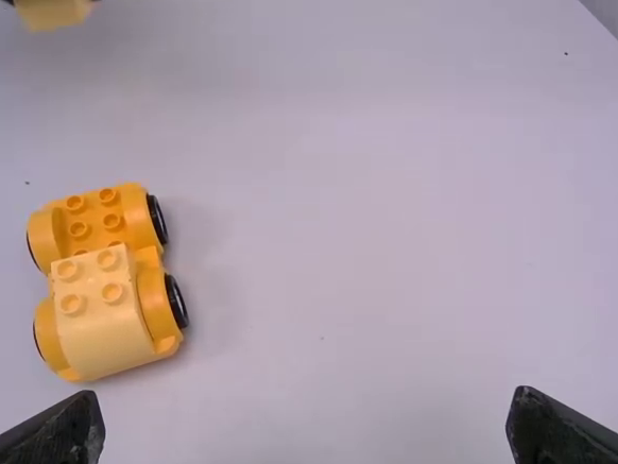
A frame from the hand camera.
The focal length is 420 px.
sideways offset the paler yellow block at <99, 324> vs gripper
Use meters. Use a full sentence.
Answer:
Centering the tool tip on the paler yellow block at <99, 324> calls for a sideways translation of 0.084 meters left.
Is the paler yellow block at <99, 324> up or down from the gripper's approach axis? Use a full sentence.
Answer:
To aim directly at the paler yellow block at <99, 324>, the end effector must shift, in its own frame, down.
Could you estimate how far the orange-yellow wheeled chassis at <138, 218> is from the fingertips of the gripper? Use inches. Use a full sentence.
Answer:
Measured at the fingertips, my distance to the orange-yellow wheeled chassis at <138, 218> is 5.6 inches.
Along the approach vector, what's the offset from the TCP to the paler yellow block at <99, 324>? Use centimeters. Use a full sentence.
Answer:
Along where the gripper points, the separation between its tips and the paler yellow block at <99, 324> is 6.9 centimeters.
